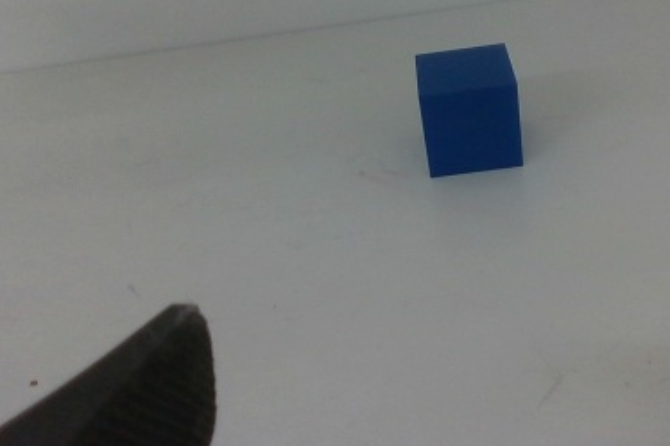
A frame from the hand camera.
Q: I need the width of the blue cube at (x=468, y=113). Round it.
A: 5cm
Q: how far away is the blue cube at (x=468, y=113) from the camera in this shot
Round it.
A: 41cm
